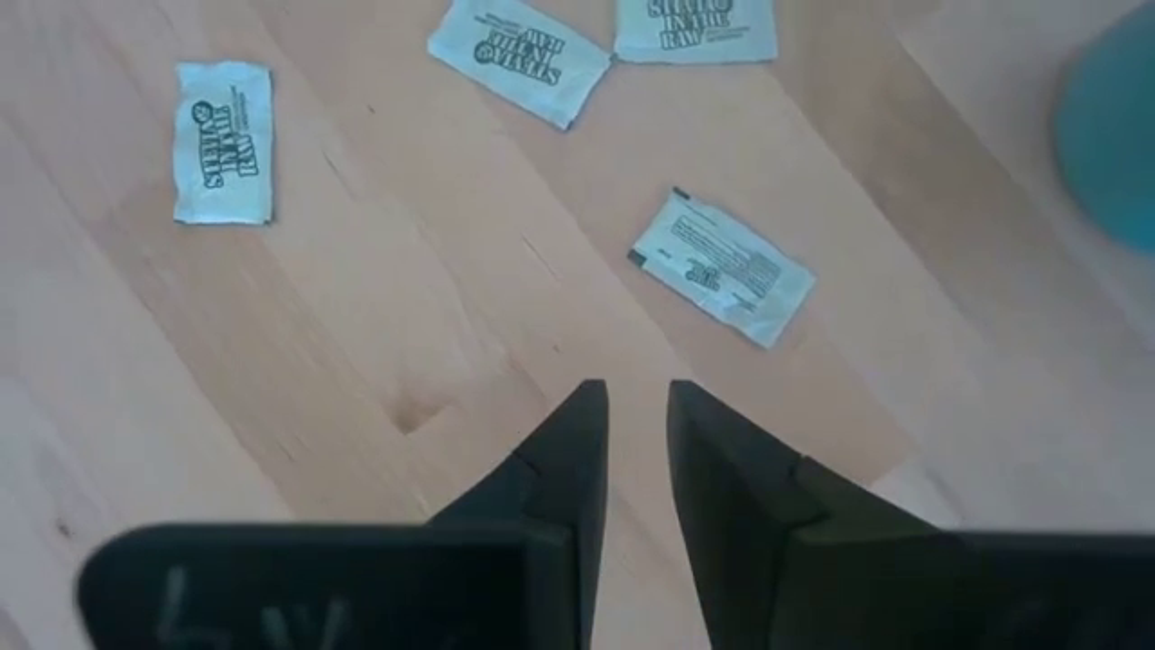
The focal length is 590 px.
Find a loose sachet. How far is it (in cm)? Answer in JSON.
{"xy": [724, 266], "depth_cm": 21.1}
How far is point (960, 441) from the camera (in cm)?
20.8
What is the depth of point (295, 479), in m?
0.199
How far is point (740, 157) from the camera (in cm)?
21.6
